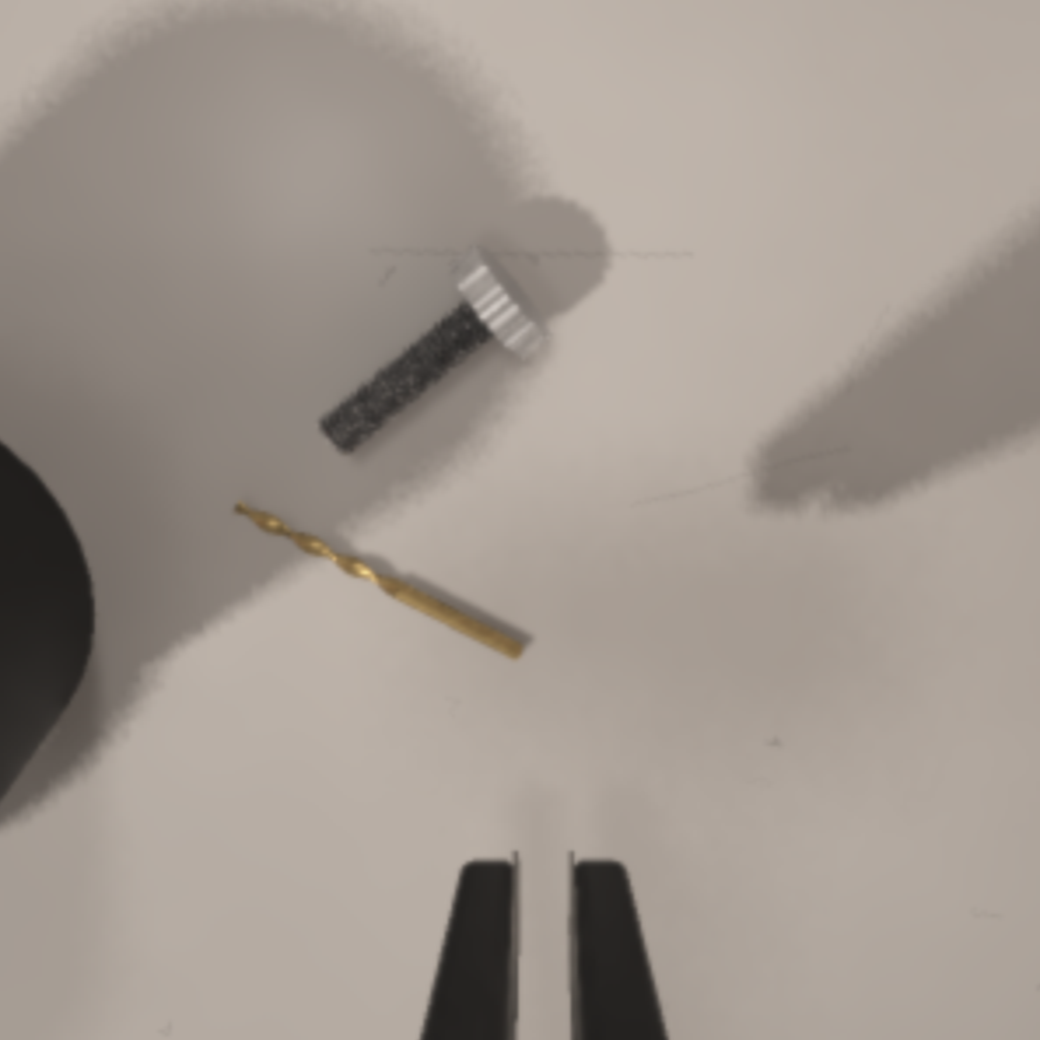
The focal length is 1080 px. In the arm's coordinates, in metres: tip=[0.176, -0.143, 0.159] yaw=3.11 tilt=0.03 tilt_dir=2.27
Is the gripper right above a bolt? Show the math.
Bolt: pixel (439, 348)
Going straight down, the gripper lands at: (535, 636)
Offset right in the picture ≈ -0.015 m
Offset up in the picture ≈ 0.059 m
Picture right, in the arm's axes = (cos(yaw), sin(yaw)) = (cos(3.11), sin(3.11)) = (-1.000, 0.032)
Picture up, in the arm's axes = (-sin(yaw), cos(yaw)) = (-0.032, -1.000)
Move = offset right × picture right + offset up × picture up = -0.015 × (-1.000, 0.032) + 0.059 × (-0.032, -1.000) = (0.013, -0.059) m
New position = tip + move = (0.176, -0.143) + (0.013, -0.059) = (0.189, -0.202) m
Distance to move = √(0.013² + (-0.059)²) = 0.060 m
Lined up (within 0.02 m)? 0.060 ≥ 0.02, so no
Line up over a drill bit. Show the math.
Drill bit: pixel (390, 586)
Going straight down, the gripper lands at: (535, 636)
Offset right in the picture ≈ -0.025 m
Offset up in the picture ≈ 0.012 m
Picture right, in the arm's axes = (cos(yaw), sin(yaw)) = (cos(3.11), sin(3.11)) = (-1.000, 0.032)
Picture up, in the arm's axes = (-sin(yaw), cos(yaw)) = (-0.032, -1.000)
Move = offset right × picture right + offset up × picture up = -0.025 × (-1.000, 0.032) + 0.012 × (-0.032, -1.000) = (0.025, -0.013) m
New position = tip + move = (0.176, -0.143) + (0.025, -0.013) = (0.201, -0.156) m
Distance to move = √(0.025² + (-0.013)²) = 0.028 m
Lined up to begin with (within 0.02 m)? 0.028 ≥ 0.02, so no
